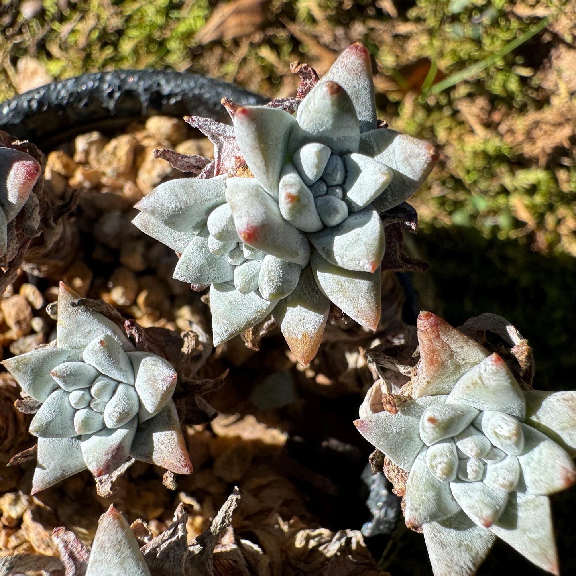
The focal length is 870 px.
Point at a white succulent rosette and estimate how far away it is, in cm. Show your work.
Location: (292, 209)
Endpoints: (214, 343), (373, 85)
Size in the image = sqrt((373 - 214)^2 + (343 - 85)^2) = 303 px
True size ≈ 4.2 cm
Depth = focal length * true size / size in the image = 870 * 4.2 / 303 = 12.1 cm
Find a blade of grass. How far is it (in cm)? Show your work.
Location: (486, 60)
Endpoints: (424, 94), (549, 20)
Size in the image = sqrt((549 - 424)^2 + (94 - 20)^2) = 145 px
True size ≈ 3.3 cm
Depth = focal length * true size / size in the image = 870 * 3.3 / 145 = 19.8 cm
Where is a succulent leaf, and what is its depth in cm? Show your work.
Location: (303, 318)
Endpoints: (302, 365), (307, 266)
Size in the image = sqrt((307 - 302)^2 + (365 - 266)^2) = 99 px
True size ≈ 1.5 cm
Depth = focal length * true size / size in the image = 870 * 1.5 / 99 = 13.2 cm
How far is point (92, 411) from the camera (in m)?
0.132
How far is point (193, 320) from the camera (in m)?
0.169
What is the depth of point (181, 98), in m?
0.168
